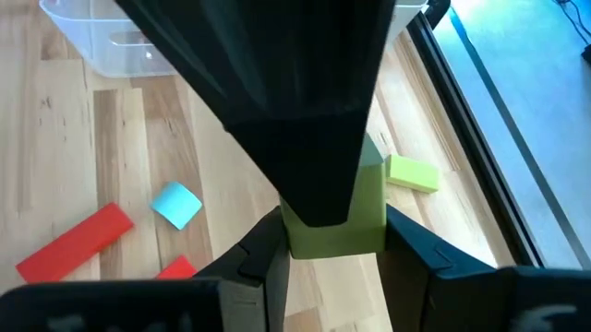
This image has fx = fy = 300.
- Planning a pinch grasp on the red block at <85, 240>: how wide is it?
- 2.7 centimetres.
